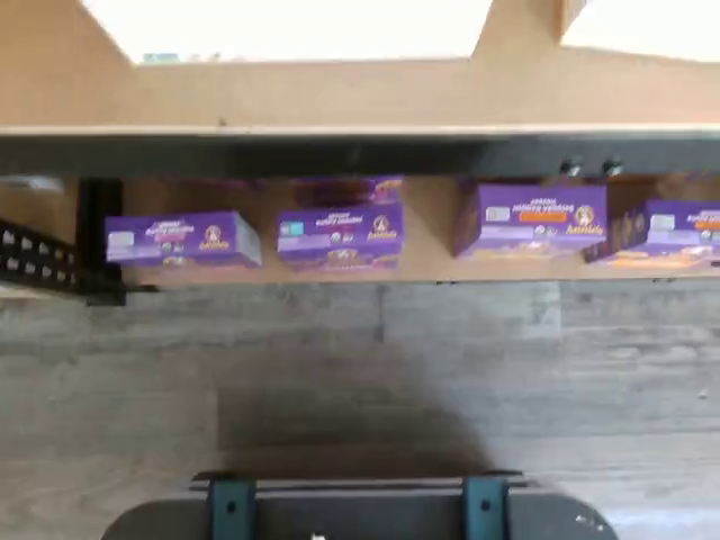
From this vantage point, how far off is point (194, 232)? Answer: Approximately 0.732 m
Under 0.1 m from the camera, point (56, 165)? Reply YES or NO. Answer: NO
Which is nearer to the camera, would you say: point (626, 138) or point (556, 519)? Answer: Point (626, 138)
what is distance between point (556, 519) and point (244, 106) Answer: Approximately 0.532 m
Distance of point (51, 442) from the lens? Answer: Approximately 0.991 m
